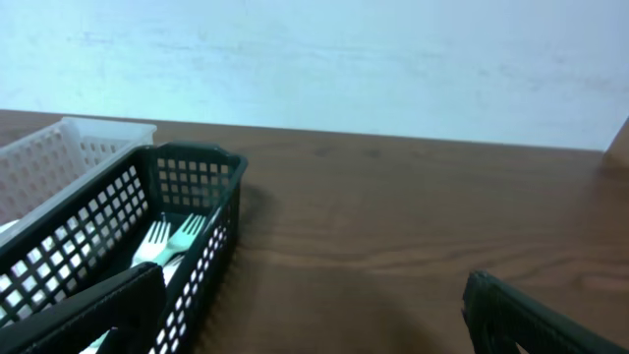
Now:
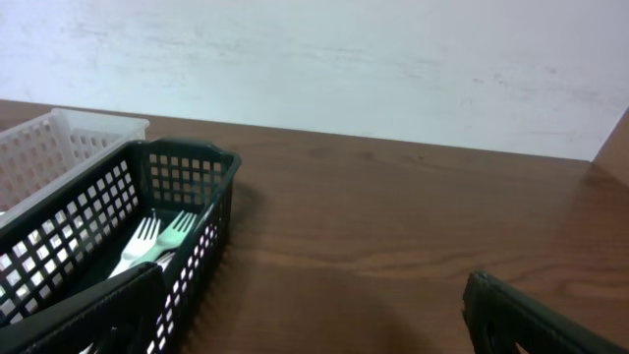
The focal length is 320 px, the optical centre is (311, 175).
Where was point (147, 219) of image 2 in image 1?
[158, 223]
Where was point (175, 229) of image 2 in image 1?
[185, 232]
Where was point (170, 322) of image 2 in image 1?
[182, 323]
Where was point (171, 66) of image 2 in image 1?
[176, 71]
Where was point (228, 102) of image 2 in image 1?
[233, 105]
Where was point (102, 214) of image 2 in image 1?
[113, 220]
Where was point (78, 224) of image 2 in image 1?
[89, 230]
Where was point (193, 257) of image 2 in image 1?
[202, 259]
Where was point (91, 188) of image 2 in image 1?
[102, 194]
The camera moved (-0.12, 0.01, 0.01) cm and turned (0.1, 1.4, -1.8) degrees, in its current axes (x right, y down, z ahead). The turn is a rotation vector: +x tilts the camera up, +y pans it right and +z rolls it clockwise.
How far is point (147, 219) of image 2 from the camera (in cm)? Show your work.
In image 1: (158, 223)
Lens distortion: small
Without the rotation = (158, 223) rotated by (-0.1, -1.4, 1.8) degrees = (147, 219)
Shift in x = 147 − 147 = 0 px, too small to triangulate
Depth by eye ≈ 36.1 cm
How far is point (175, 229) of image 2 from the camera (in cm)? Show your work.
In image 1: (185, 232)
Lens distortion: small
Without the rotation = (185, 232) rotated by (-0.1, -1.4, 1.8) degrees = (174, 229)
Shift in x = 174 − 175 = -1 px, too small to triangulate
Depth by eye ≈ 34.7 cm
